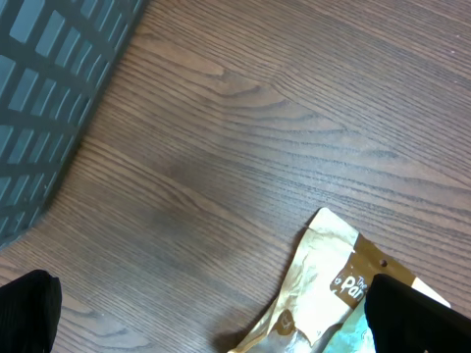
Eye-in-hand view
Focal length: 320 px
The snack bag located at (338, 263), relative to the gripper: left side or right side?
Answer:
Right
77 millimetres forward along the gripper axis — would that still leave it short of the snack bag? (Y/N)
Answer:
Y
